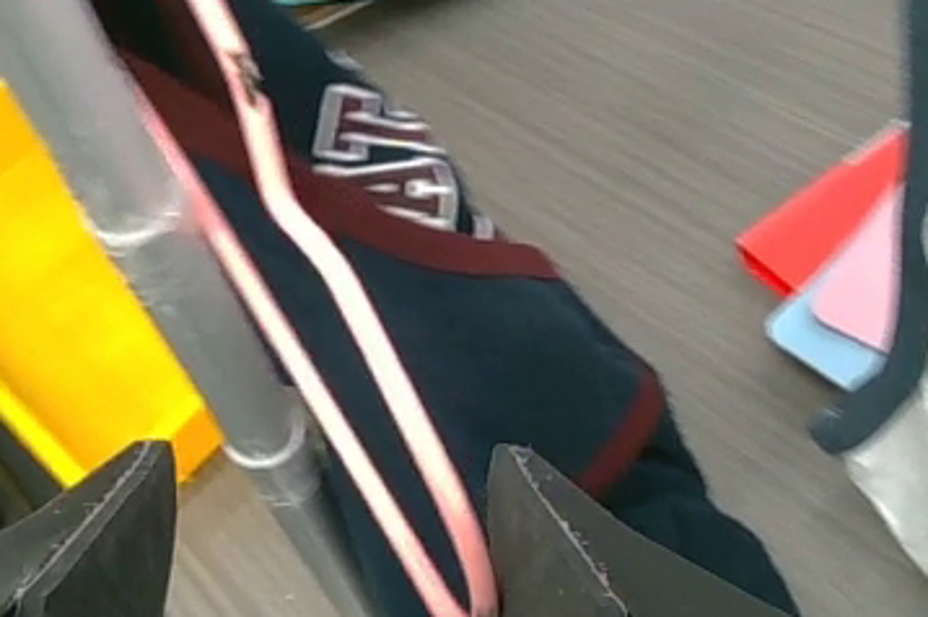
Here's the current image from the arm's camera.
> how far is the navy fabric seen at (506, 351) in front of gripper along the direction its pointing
That'd be 0.163 m.
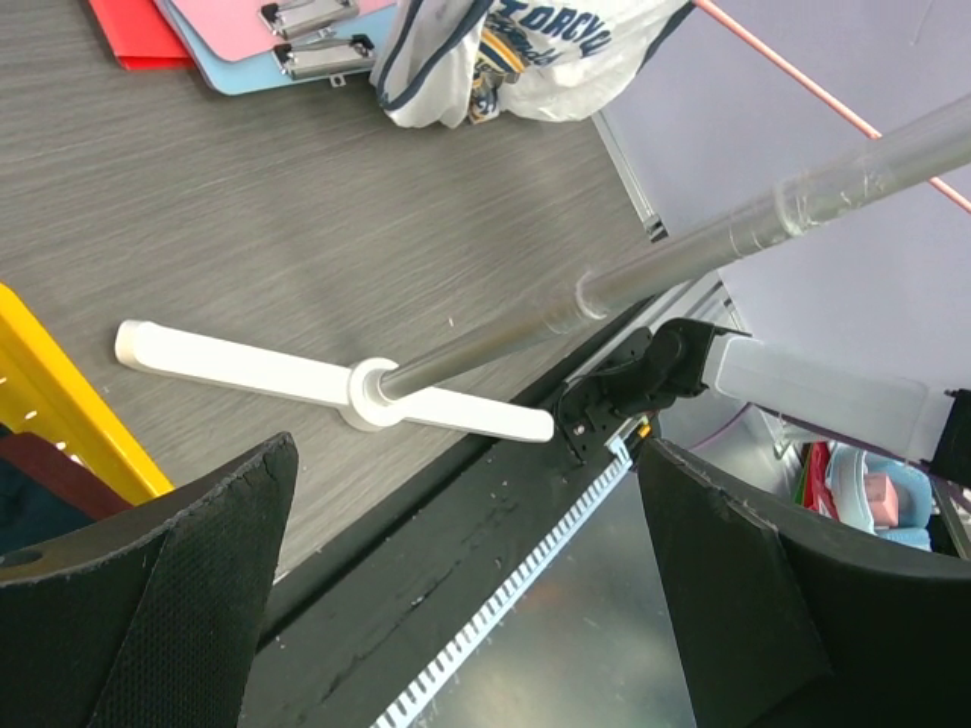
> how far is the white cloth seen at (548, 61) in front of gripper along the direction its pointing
That'd be 0.429 m.
